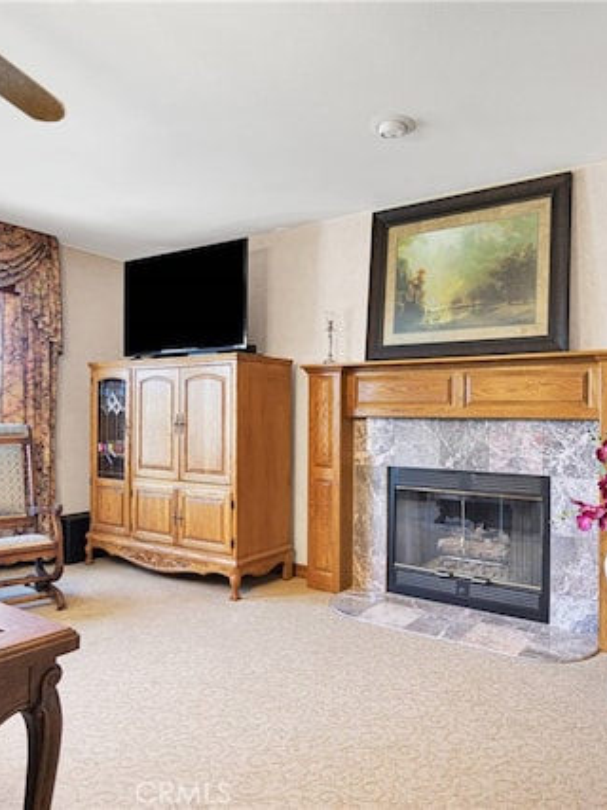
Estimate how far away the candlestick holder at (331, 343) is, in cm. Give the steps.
Endpoints: (330, 318), (330, 363)
Real size ≈ 31.9 cm
Size in the image = 363 − 318 = 45 px
Focal length ≈ 580 px
Distance from the camera = focal length × real size ÷ size in the image = 580 × 31.9 ÷ 45 = 411.2 cm
